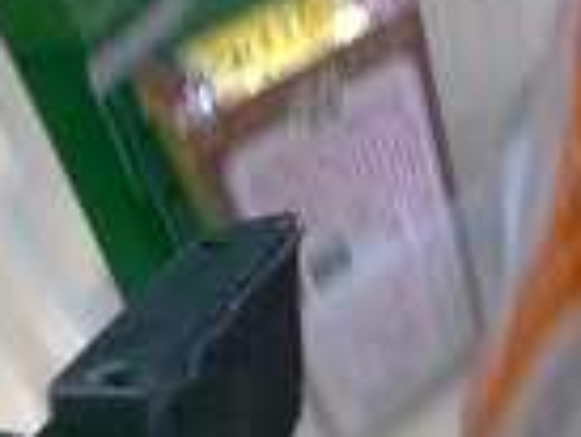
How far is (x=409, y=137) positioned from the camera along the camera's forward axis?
0.219 metres

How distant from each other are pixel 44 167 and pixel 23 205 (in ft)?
0.053

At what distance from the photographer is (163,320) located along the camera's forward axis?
7.9 cm

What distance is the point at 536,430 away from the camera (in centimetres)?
14.0

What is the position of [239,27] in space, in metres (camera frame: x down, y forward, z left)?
(-0.041, 0.205, 0.010)

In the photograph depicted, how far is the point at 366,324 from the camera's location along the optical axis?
0.239 metres

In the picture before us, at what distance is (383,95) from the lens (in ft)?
0.687

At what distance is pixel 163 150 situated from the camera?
0.213 m

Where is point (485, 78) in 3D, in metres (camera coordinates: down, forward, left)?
(-0.045, 0.289, -0.062)

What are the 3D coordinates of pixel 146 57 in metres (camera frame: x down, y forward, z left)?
(-0.035, 0.209, 0.029)

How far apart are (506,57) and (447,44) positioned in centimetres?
3.0

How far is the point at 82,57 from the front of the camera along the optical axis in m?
0.193

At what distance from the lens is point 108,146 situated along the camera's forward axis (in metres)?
0.202

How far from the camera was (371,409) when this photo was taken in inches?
10.13
